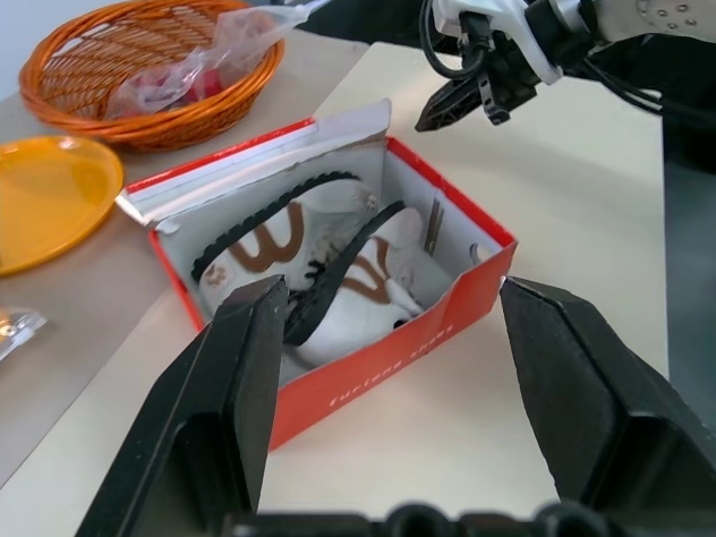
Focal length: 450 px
Out of the point at <332, 339> and the point at <656, 355>, which is closer in? The point at <332, 339>.
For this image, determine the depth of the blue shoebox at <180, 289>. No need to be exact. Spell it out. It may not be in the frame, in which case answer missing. missing
does the point at <434, 318> sit further than 10 centimetres away from the lens
Reply YES or NO. YES.
Tell me the distance between the camera and the orange-red shoebox at <369, 365>. No need to be exact. Spell it out. It may not be in the frame, in which case answer missing. Twenty-five centimetres.
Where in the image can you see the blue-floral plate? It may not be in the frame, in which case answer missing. missing
